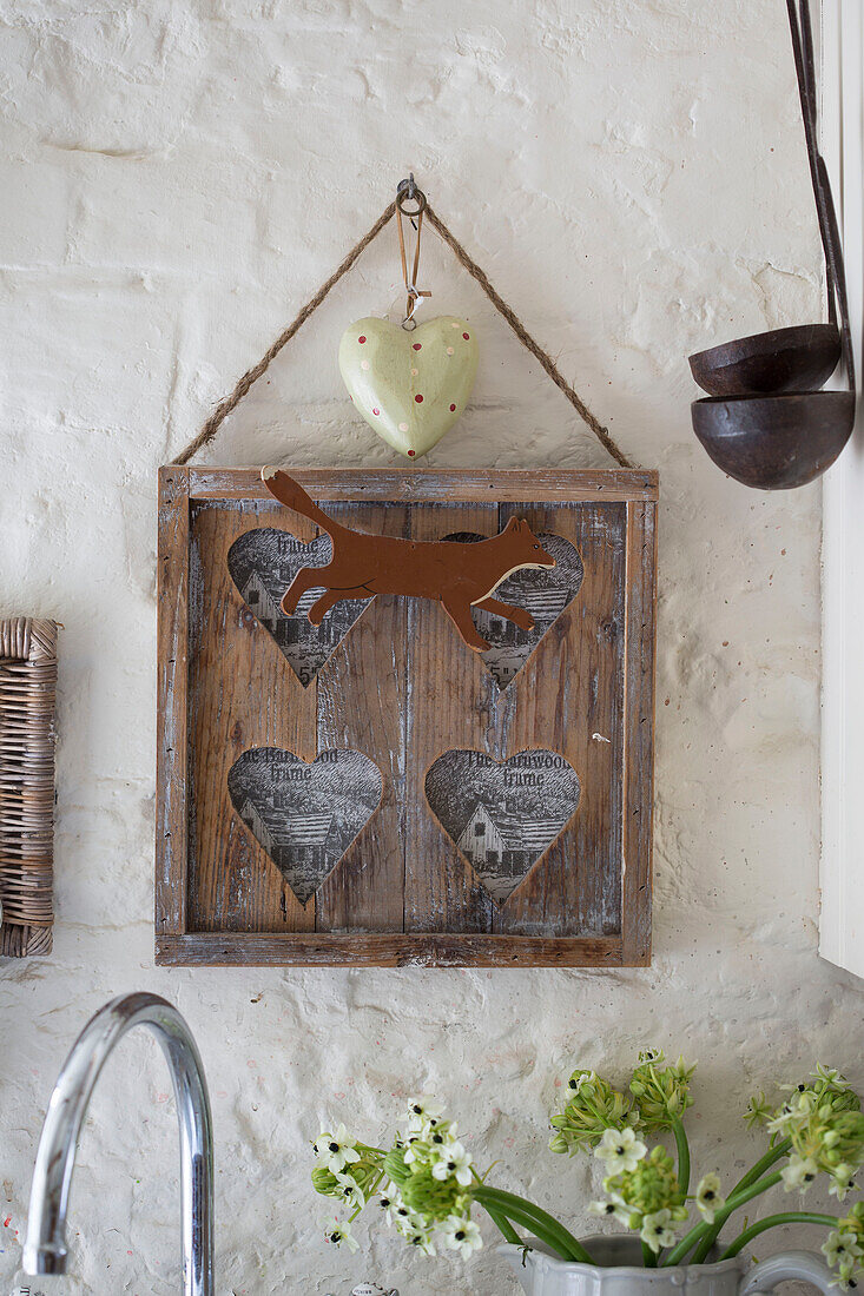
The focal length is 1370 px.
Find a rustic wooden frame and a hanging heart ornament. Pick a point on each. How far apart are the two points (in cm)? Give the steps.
Rustic wooden frame: at (401, 941), depth ≈ 110.2 cm
Hanging heart ornament: at (409, 377), depth ≈ 108.2 cm
Gap in the image plane ≈ 44.9 cm
Depth gap = 110.2 - 108.2 = 2.0 cm
Straight-line distance = sqrt(gap in the image plane^2 + depth gap^2) = sqrt(44.9^2 + 2.0^2) = 44.9 cm
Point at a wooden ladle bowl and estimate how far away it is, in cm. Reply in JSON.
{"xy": [775, 435], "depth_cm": 100.4}
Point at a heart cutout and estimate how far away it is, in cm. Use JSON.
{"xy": [268, 588], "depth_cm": 112.9}
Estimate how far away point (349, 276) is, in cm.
114.7
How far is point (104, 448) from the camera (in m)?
1.148
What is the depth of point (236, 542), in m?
1.126
